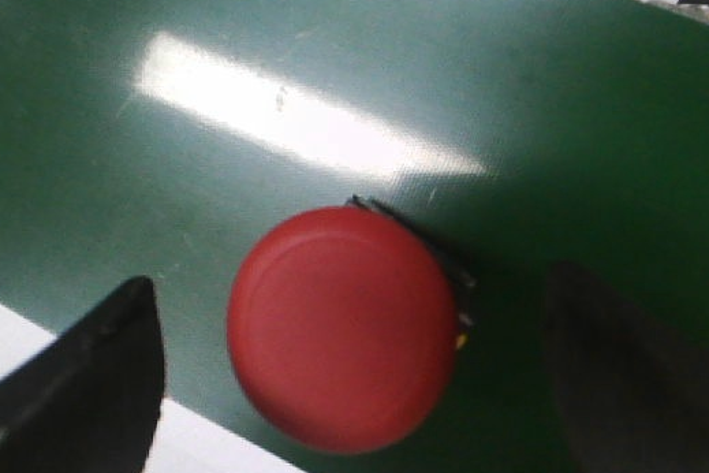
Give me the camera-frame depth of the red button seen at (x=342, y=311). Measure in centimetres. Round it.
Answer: ~12 cm
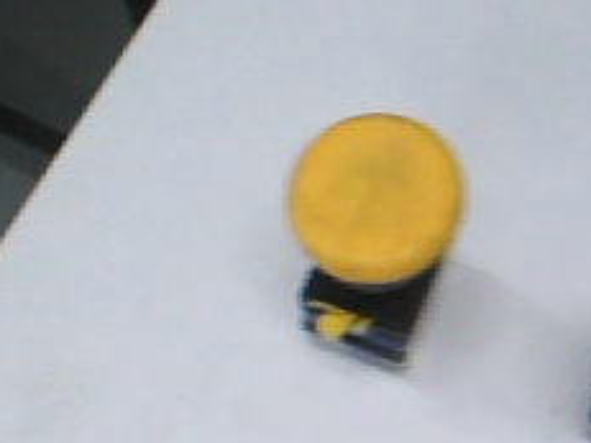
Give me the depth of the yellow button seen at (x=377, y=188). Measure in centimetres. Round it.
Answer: ~26 cm
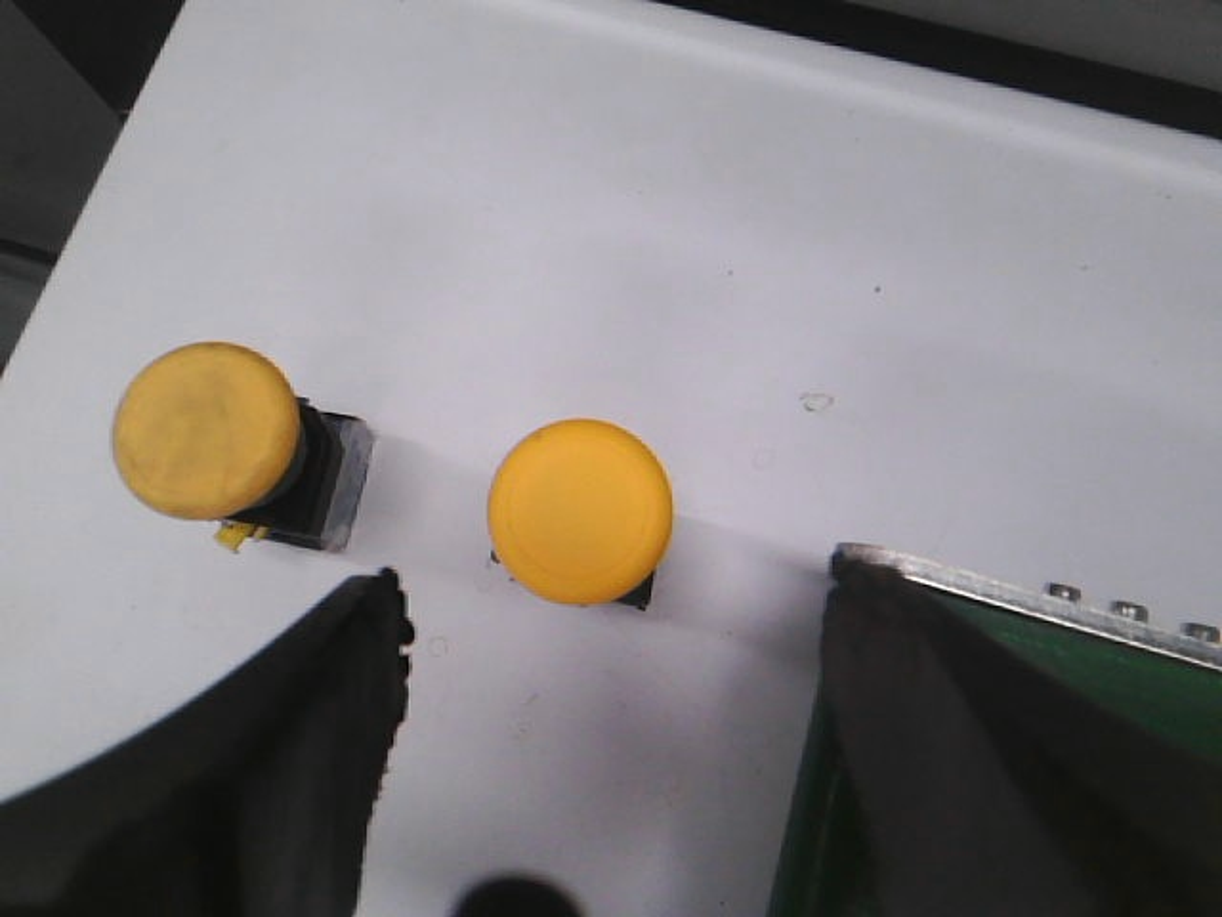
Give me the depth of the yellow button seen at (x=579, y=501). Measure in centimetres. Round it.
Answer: ~19 cm
